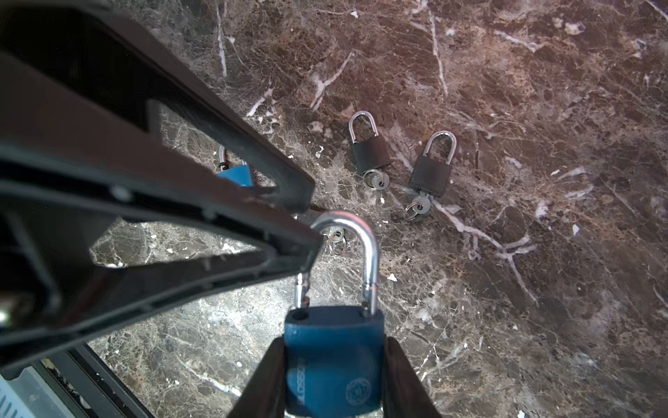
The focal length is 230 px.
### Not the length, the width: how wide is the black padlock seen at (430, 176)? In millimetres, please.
around 30 mm

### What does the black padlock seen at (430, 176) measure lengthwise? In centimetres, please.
around 6.1 cm

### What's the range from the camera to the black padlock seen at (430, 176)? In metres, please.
around 0.215 m

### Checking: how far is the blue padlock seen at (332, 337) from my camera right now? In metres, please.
around 0.080 m

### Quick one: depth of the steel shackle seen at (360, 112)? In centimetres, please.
around 23.3 cm

